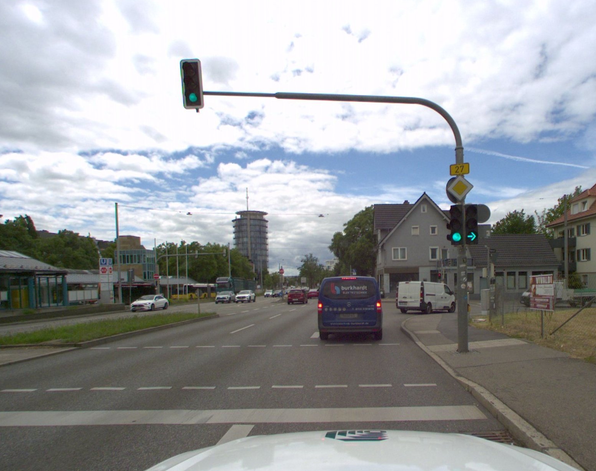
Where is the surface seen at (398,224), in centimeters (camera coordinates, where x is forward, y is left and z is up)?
(4226, -1176, 125)

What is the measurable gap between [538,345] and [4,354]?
41.4 feet

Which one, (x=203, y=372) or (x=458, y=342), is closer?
(x=203, y=372)

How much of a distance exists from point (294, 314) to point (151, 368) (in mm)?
14819

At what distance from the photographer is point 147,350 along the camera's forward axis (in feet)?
32.6

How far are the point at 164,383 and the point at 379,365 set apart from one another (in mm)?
3840

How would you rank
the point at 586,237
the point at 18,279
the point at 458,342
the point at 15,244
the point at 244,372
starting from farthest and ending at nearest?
the point at 15,244 > the point at 586,237 > the point at 18,279 > the point at 458,342 > the point at 244,372

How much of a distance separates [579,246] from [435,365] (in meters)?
44.7

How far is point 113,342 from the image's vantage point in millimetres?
11721

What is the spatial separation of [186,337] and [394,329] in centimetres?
716

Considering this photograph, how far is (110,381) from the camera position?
6.57 m

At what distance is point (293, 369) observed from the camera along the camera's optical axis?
272 inches

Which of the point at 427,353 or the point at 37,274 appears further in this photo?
the point at 37,274

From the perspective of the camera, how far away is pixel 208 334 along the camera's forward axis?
42.8ft

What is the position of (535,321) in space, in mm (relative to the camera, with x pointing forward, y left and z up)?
(11168, -7928, -2765)

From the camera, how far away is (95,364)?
8.26m

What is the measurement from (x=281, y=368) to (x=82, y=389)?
124 inches

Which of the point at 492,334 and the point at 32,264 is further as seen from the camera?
the point at 32,264

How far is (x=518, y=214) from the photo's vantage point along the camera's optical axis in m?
46.7

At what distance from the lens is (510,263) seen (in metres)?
36.6

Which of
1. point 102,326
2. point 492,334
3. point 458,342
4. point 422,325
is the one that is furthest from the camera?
point 102,326

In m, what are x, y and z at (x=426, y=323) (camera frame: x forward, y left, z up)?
(13.68, -5.05, -3.33)

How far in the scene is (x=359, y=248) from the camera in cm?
5732
